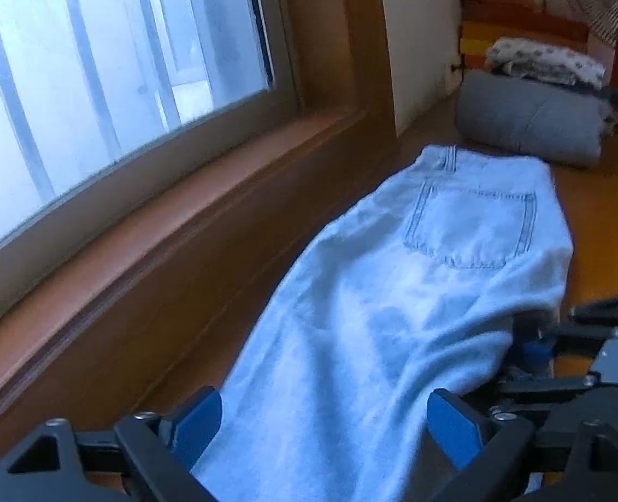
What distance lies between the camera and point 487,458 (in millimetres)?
71

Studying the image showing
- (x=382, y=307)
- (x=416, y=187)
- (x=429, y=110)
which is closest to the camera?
(x=382, y=307)

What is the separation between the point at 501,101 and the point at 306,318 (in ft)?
1.664

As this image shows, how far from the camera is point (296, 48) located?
0.564 m

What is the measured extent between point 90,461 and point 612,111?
2.556 ft

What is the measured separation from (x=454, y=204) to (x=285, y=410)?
28.3cm

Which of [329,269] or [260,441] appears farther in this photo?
[329,269]

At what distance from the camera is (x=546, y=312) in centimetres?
25.5

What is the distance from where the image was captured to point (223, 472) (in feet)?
0.785

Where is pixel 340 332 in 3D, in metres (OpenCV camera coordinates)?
(0.025, 0.063, 0.313)

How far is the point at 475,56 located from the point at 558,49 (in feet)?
1.417

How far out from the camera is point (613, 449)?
0.217 ft

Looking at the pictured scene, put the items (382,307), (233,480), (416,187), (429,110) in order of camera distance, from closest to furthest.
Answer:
(233,480) → (382,307) → (416,187) → (429,110)

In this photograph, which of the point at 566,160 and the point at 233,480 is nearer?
the point at 233,480

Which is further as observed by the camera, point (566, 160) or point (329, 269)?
point (566, 160)

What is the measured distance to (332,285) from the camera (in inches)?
13.81

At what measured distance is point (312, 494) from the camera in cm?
21.1

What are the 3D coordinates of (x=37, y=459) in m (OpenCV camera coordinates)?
(-0.065, 0.047, 0.071)

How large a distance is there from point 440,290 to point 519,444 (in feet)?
0.837

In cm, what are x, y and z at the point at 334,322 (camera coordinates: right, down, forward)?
(2.1, 5.7, 32.4)

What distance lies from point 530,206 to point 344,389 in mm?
289

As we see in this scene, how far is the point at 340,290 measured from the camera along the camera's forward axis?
0.349 m

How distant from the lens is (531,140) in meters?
0.562
